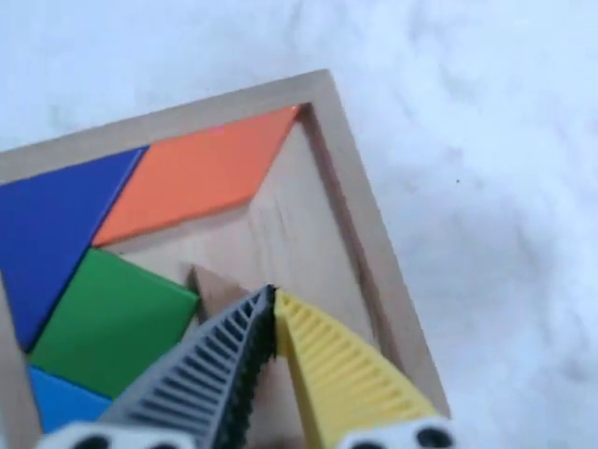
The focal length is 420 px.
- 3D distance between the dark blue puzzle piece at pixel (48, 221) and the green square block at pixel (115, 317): 0.035m.
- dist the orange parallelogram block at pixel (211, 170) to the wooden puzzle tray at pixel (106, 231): 0.036m.
